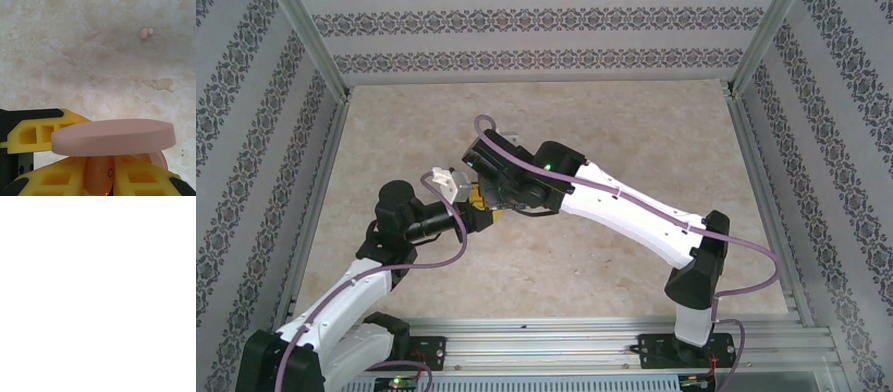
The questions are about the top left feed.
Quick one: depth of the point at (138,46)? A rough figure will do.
34 centimetres.
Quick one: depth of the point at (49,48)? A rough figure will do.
40 centimetres.
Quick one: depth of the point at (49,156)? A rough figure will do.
37 centimetres.
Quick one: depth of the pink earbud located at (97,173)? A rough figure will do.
8 centimetres.
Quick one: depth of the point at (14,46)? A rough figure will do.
43 centimetres.
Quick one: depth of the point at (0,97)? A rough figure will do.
42 centimetres.
